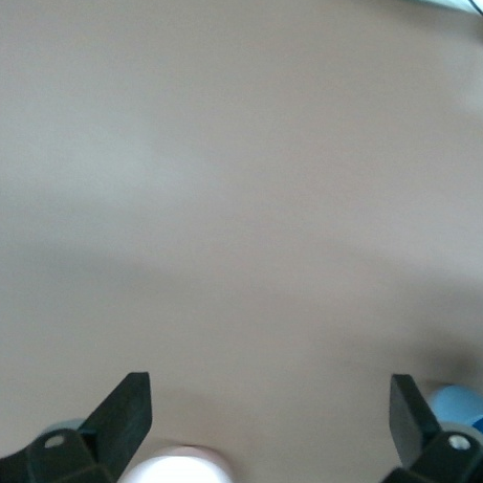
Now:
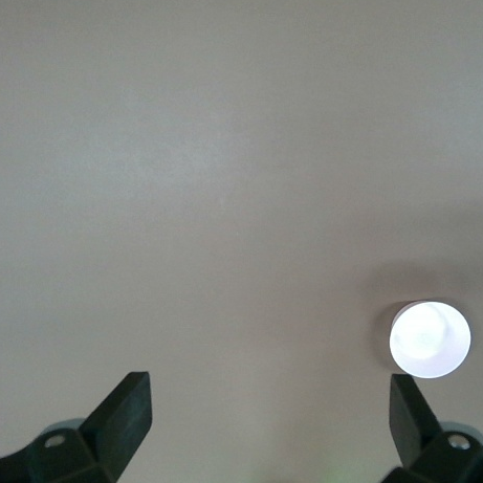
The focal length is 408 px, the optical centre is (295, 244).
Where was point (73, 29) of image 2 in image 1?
out of view
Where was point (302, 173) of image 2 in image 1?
[114, 253]
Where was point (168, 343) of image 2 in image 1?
out of view
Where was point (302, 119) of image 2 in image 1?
[134, 194]
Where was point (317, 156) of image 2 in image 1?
[138, 241]
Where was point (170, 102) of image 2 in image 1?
out of view
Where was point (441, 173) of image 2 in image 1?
[272, 310]
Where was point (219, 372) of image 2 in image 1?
out of view
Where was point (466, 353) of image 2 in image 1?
out of view
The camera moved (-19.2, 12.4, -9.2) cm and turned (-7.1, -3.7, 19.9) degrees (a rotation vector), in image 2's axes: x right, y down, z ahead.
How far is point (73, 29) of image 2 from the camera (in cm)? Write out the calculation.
Match in image 1: out of view, so can't triangulate
Estimated depth ≈ 57.5 cm
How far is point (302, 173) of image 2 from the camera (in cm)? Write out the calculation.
Match in image 1: (114, 253)
Lens distortion: small
Without the rotation = (114, 253) rotated by (7.1, 3.7, -19.9) degrees = (150, 259)
Parallax in x = 150 − 302 = -152 px
Pixels from centre = 150 − 295 = -145 px
Depth = (focal length × move right − pixels from centre × move ahead) ÷ parallax = (408 × (-19.2) − (-145) × (-9.2)) ÷ (-152) = (-7833.6 − 1334) ÷ (-152) = -9167.6 ÷ (-152) = 60.3 cm
